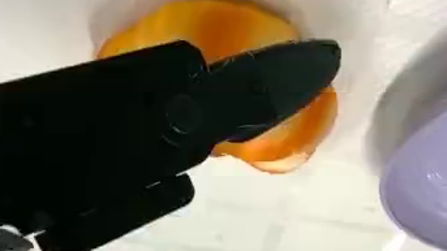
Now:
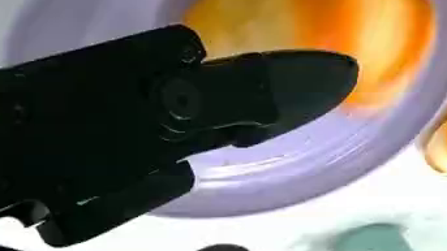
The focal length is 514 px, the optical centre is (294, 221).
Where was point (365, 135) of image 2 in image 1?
out of view
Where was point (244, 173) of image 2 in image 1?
out of view
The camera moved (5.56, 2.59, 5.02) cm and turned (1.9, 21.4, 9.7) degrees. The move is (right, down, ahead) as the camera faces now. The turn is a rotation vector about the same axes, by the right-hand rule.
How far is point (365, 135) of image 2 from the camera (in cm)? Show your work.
Match in image 1: out of view, so can't triangulate
Depth ≈ 28.9 cm
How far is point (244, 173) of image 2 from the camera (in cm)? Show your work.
Match in image 1: out of view, so can't triangulate
Depth ≈ 28.7 cm
